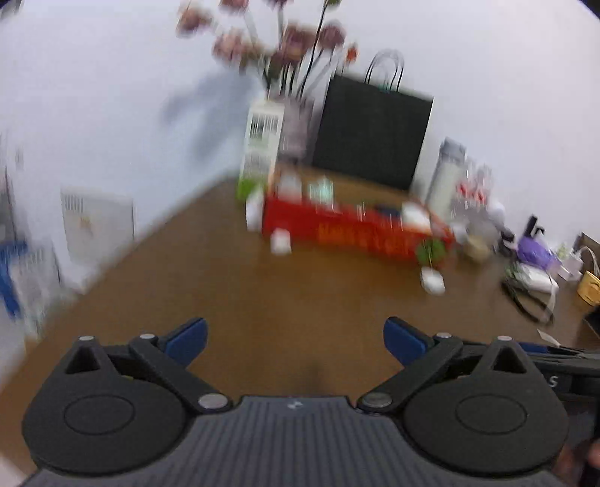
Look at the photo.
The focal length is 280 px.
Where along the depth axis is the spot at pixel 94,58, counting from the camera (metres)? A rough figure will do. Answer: roughly 0.61 metres
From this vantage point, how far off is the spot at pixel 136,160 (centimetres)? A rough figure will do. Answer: roughly 78 centimetres
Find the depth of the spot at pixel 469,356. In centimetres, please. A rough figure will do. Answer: roughly 8 centimetres
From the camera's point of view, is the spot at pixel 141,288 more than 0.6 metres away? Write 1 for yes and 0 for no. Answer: 0
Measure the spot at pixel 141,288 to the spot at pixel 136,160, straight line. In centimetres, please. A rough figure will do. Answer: roughly 72 centimetres
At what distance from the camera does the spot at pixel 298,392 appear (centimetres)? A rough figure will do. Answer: roughly 20 centimetres
